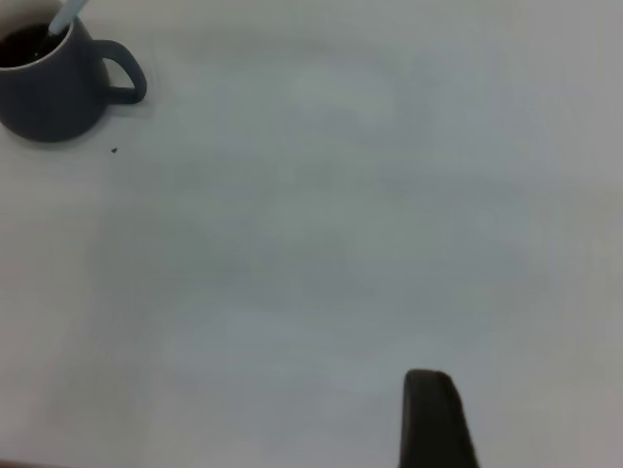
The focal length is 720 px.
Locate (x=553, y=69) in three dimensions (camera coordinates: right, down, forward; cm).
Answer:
(20.7, -14.2, 62.3)

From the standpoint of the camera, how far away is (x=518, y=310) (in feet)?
1.690

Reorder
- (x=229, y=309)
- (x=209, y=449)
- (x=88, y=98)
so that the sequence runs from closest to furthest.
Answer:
(x=209, y=449)
(x=229, y=309)
(x=88, y=98)

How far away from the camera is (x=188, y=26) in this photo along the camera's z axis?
646 mm

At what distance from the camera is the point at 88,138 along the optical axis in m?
0.587

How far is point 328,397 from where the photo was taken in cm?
48.4

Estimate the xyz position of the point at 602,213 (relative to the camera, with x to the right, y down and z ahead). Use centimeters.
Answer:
(22.0, -1.6, 55.4)

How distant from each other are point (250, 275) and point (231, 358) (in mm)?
64

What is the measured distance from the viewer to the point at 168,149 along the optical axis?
0.582m

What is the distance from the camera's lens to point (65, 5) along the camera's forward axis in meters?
0.527

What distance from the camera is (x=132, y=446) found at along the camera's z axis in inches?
18.45

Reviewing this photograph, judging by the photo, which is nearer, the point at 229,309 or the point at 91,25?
the point at 229,309

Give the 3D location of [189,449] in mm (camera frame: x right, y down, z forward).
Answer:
(-79, 140, 468)

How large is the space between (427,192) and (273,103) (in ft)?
0.494

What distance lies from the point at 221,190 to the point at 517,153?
23.8 cm

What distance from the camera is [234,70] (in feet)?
2.039

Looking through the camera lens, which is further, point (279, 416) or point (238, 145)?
point (238, 145)

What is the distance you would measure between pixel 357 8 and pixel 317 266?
26.5cm

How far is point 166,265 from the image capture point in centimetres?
53.2

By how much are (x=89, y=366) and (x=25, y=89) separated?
0.677 ft

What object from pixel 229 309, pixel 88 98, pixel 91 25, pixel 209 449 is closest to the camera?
pixel 209 449

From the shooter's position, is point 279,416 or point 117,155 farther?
point 117,155

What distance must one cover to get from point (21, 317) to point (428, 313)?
289 millimetres
